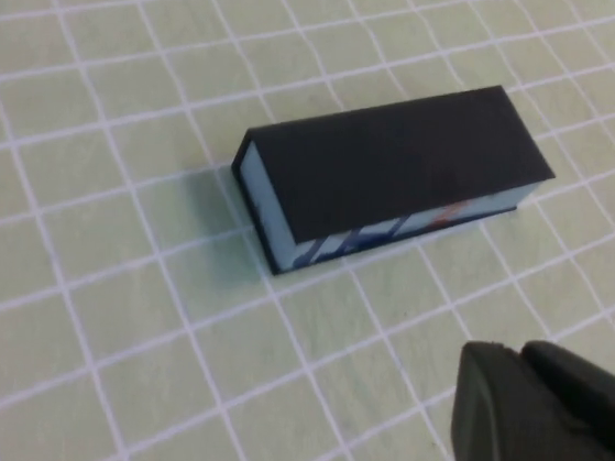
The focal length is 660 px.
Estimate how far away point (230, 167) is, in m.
0.37
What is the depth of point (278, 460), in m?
0.30
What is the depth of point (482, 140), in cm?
37.1
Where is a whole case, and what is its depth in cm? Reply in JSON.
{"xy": [390, 177], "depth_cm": 34.3}
